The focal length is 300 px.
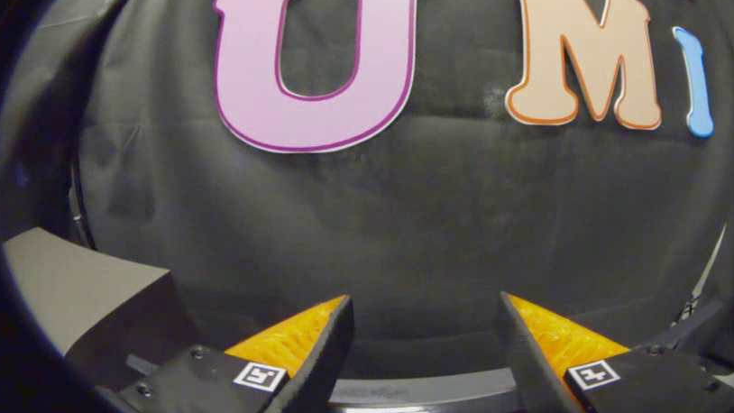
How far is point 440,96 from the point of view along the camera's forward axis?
291 millimetres

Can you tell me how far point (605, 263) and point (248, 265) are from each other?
0.55 m

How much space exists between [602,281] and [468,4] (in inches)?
20.60

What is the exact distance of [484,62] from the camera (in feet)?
0.89

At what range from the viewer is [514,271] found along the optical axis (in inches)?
14.45

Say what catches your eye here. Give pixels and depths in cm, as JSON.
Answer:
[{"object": "black cloth wall", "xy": [445, 212], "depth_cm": 34.2}]

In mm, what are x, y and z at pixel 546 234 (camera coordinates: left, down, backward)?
(-240, 49, -346)

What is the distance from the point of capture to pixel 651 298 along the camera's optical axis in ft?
1.19

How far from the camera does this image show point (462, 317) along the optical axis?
0.40m

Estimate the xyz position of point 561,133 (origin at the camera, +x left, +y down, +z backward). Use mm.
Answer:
(-239, -105, -300)

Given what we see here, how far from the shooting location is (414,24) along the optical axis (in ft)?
0.82

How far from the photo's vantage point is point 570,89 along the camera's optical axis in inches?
10.86

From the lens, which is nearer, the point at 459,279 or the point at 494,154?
the point at 494,154

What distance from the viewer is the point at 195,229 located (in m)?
0.38

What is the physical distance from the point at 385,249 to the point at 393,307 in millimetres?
107

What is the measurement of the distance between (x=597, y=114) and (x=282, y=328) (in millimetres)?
425

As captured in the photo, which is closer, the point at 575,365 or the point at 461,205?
the point at 575,365
